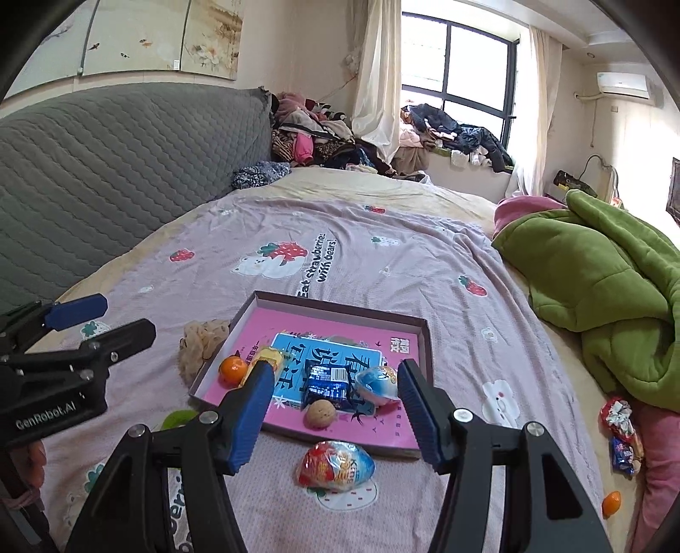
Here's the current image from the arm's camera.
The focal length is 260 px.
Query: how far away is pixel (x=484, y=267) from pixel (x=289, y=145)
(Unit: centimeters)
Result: 152
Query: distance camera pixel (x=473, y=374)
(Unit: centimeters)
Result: 35
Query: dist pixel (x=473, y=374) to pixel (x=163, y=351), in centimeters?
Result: 49
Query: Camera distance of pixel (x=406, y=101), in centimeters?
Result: 233
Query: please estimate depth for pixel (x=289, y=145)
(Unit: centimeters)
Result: 154
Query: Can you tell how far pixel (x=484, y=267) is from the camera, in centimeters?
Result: 60
